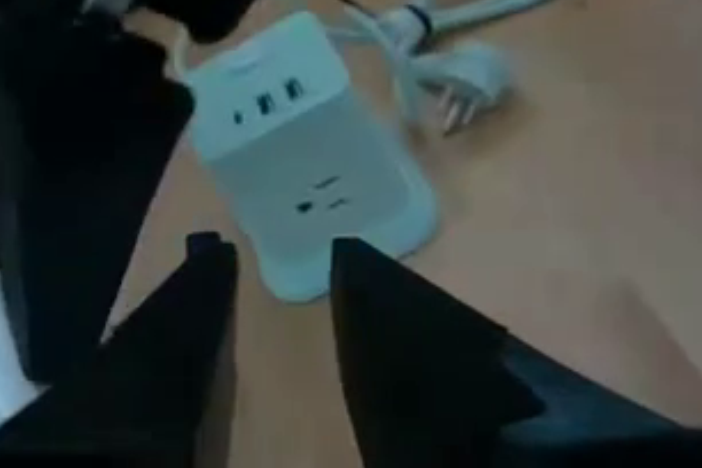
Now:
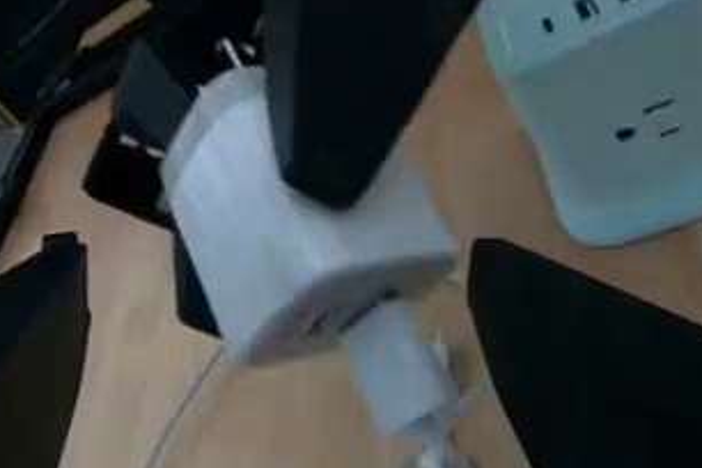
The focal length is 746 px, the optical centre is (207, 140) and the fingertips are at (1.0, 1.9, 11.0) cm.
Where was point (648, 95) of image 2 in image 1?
[318, 173]
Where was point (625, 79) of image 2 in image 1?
[300, 161]
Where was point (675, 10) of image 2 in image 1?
[329, 106]
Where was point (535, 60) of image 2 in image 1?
[231, 147]
